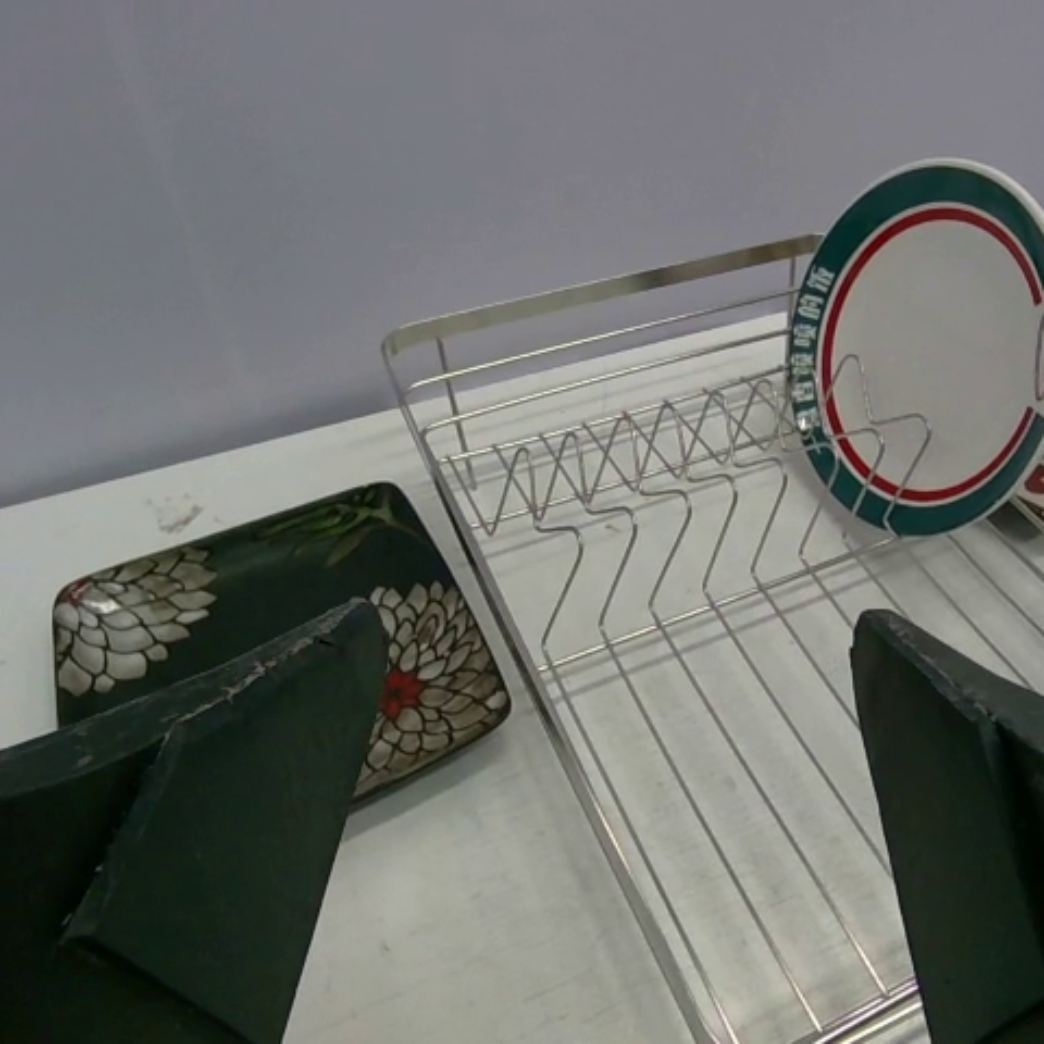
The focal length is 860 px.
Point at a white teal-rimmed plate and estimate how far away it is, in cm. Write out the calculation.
Pixel: (934, 320)
Edge pixels: (931, 162), (931, 531)
Apparent size = 531 - 162 = 369 px
Physical size ≈ 19.3 cm
Depth = focal length * physical size / apparent size = 860 * 19.3 / 369 = 45.0 cm
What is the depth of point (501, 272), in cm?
57.9
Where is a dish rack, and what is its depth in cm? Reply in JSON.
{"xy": [677, 581], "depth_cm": 49.8}
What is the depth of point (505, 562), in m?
0.505
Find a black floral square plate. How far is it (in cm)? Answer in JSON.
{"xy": [142, 625], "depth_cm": 44.9}
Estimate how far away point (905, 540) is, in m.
0.523
